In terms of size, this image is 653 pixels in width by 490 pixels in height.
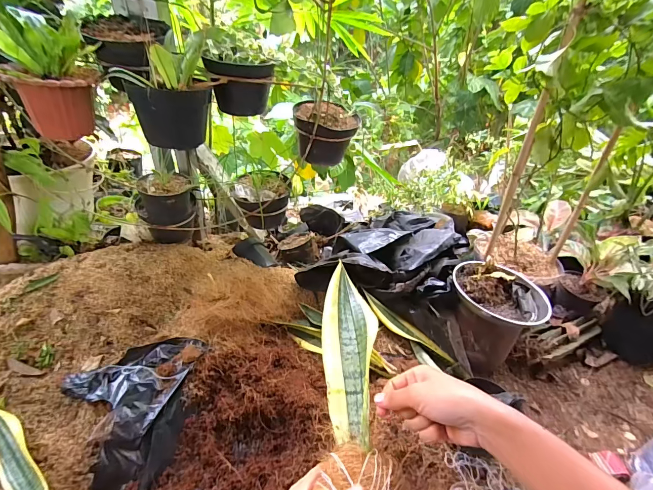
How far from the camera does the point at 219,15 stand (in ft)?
4.232

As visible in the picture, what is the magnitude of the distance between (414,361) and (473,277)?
0.293m

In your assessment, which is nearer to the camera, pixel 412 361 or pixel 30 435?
pixel 30 435

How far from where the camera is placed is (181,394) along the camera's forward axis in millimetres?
750

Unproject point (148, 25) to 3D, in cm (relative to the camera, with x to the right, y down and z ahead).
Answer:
(-43.4, -53.4, 83.3)

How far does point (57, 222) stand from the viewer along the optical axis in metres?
1.017

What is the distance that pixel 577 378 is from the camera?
1.022 meters

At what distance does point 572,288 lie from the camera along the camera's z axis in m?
1.201

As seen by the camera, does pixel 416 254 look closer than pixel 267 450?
No

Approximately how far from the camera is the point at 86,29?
2.502 ft

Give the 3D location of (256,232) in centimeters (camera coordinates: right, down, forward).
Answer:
(-26.8, -4.7, 130.8)

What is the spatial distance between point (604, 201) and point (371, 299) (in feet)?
4.900

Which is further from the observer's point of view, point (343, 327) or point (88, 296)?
point (88, 296)

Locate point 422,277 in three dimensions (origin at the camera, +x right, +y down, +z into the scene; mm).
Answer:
(288, 97, 1021)

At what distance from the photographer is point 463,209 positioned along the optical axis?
1572mm

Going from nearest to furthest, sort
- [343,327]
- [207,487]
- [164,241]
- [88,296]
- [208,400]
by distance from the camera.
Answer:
[343,327] < [207,487] < [208,400] < [88,296] < [164,241]

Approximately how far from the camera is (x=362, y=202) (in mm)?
1767

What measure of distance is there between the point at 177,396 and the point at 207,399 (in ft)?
0.208

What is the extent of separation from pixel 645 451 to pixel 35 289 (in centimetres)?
156.0

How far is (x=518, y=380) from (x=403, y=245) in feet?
1.690

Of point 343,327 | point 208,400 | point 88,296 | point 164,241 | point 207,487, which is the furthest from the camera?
point 164,241

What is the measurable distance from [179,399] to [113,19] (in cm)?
89.9

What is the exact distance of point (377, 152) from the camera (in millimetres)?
2812
